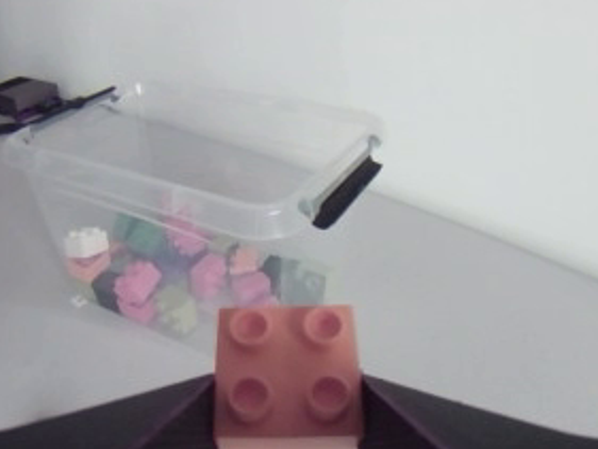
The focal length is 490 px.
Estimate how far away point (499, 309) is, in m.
0.46
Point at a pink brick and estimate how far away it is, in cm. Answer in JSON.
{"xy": [288, 375], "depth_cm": 10.6}
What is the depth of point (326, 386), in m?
0.10
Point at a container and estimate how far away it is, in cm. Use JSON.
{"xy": [156, 194], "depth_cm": 28.1}
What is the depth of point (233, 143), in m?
0.45
